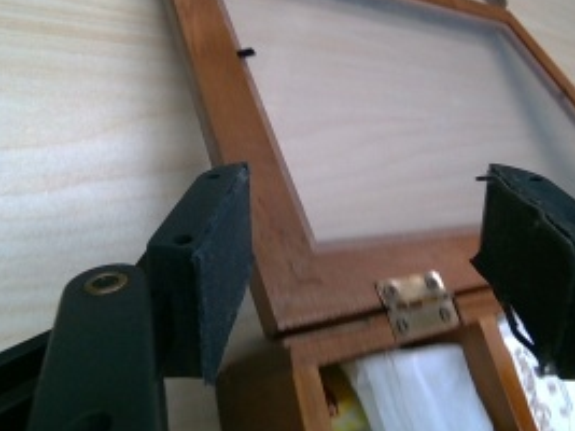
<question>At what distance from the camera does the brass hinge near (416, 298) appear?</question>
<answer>About 13 centimetres.</answer>
